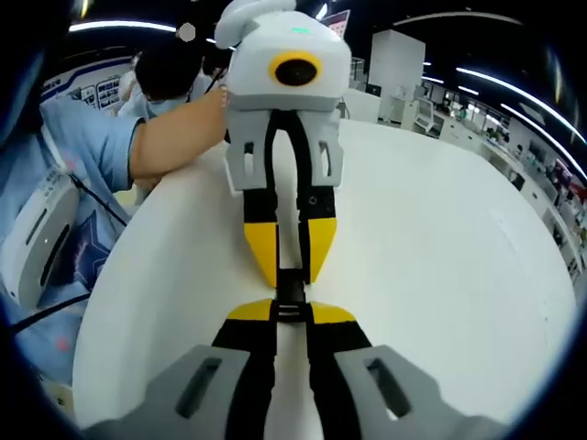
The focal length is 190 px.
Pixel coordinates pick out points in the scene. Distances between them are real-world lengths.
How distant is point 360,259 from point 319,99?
13.2 centimetres

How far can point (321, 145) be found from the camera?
0.13 meters

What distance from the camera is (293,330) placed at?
0.12 metres

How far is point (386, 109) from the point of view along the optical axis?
129.29 inches

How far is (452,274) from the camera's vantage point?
0.14 metres

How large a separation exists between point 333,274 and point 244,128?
0.13 meters

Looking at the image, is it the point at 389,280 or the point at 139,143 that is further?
the point at 139,143

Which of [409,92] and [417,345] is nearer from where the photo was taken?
[417,345]

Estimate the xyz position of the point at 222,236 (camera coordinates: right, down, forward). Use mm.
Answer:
(-68, 15, 177)

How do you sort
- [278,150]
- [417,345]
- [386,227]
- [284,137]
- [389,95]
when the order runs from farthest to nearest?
[389,95], [284,137], [278,150], [386,227], [417,345]

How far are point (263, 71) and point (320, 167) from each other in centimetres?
7.4

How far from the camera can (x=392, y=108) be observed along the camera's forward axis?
321.4cm

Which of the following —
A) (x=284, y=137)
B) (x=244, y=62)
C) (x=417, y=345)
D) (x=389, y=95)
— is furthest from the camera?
(x=389, y=95)

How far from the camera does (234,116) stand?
116 mm

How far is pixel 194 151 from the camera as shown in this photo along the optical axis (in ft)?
0.81

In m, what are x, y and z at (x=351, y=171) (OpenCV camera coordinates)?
(0.088, -0.073, 0.278)

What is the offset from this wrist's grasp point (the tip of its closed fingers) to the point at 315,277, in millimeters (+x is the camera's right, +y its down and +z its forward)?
(4, -14, 7)

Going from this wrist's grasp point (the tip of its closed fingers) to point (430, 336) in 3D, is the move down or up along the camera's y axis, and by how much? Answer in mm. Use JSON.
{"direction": "down", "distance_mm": 37}

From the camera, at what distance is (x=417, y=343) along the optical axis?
0.333ft

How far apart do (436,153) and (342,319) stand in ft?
1.82

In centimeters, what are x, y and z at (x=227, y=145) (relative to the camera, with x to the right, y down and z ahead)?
(-13.2, -14.9, 35.0)

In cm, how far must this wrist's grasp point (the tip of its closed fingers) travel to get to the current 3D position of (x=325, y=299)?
1.5

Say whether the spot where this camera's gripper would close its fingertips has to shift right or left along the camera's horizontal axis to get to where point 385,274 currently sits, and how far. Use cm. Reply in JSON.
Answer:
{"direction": "right", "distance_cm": 6.9}

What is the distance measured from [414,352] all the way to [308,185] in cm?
14.8

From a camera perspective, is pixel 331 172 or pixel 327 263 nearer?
pixel 331 172

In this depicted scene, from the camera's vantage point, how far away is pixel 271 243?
0.12 meters

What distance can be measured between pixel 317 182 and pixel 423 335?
0.477ft
